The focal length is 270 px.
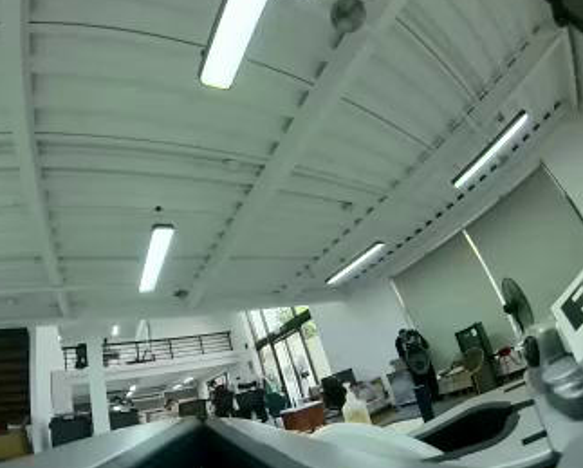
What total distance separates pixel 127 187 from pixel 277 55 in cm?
153.4

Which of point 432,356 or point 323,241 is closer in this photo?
point 323,241

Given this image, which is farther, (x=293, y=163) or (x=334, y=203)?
(x=334, y=203)

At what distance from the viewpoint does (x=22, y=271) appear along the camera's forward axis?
2.11m

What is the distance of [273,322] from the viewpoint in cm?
702.2

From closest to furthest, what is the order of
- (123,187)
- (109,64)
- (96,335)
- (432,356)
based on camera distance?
(109,64) → (123,187) → (96,335) → (432,356)

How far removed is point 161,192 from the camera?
2265 millimetres

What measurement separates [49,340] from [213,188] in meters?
4.13

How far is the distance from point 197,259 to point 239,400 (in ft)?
8.97

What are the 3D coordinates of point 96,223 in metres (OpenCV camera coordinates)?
(-1.812, -0.164, 2.162)

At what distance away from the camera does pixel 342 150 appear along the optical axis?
280.4cm

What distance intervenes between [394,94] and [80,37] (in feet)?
7.91

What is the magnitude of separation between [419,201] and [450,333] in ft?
8.77

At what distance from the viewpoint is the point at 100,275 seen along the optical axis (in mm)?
2812

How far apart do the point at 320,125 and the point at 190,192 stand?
125.4 centimetres

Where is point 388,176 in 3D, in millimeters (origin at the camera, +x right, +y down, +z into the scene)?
(1195, -706, 3490)

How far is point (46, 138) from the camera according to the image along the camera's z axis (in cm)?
135.0

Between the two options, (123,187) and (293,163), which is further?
(293,163)

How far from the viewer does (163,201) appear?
235.4 cm

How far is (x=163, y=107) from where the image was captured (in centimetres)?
167.7

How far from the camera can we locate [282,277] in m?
4.91

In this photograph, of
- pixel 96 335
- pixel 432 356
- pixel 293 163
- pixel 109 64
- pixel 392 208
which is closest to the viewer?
pixel 109 64

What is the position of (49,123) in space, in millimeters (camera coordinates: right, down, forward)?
(-1503, -823, 1311)
